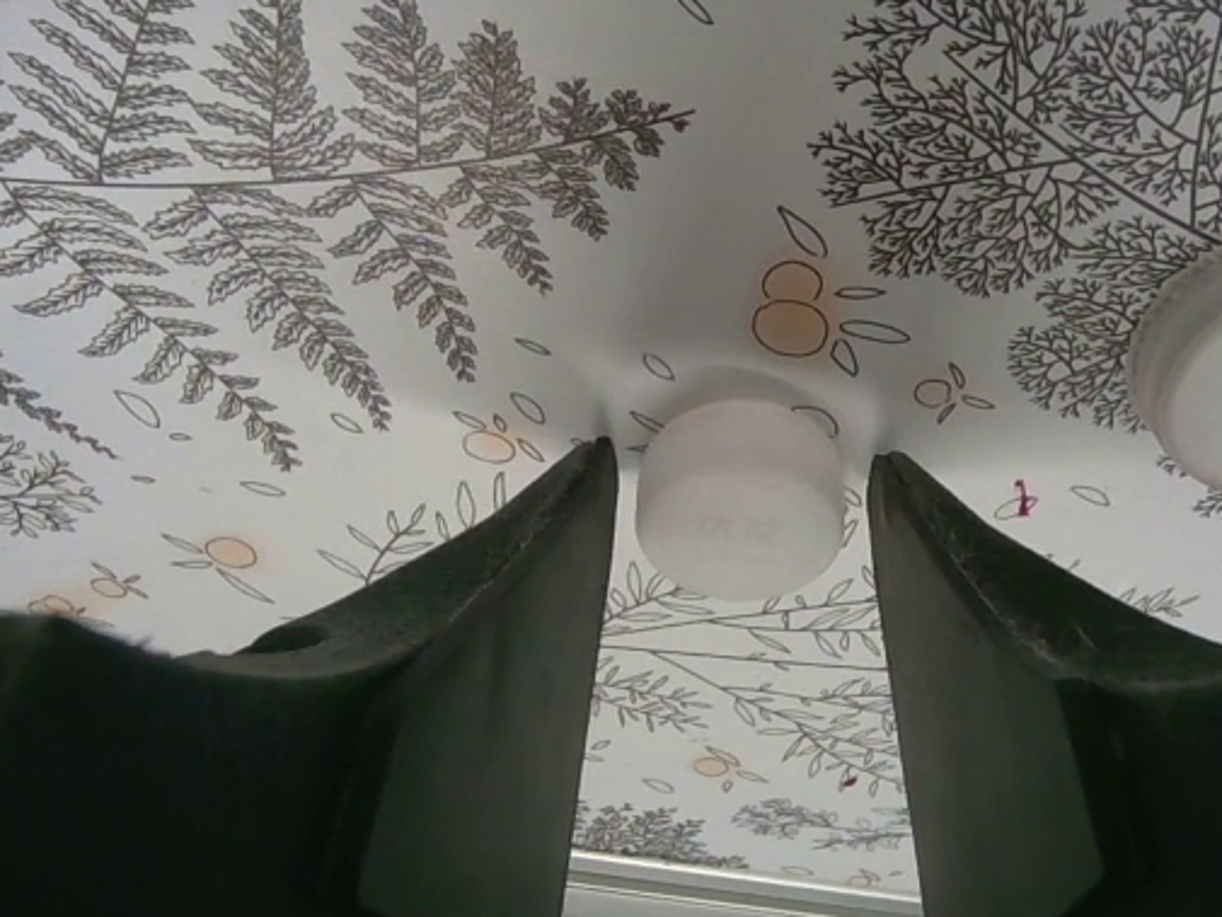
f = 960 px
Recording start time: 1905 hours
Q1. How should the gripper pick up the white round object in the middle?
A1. Keep it centred between the two jaws and close them gently on its sides.

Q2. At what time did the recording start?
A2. The recording started at 1905 hours.

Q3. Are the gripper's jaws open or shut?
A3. Open

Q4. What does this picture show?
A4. Two dark gripper jaws are on either side of a round white object on a pale surface printed with leaves and ferns, with part of another white object at the right edge.

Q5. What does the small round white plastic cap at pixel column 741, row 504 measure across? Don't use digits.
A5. three centimetres

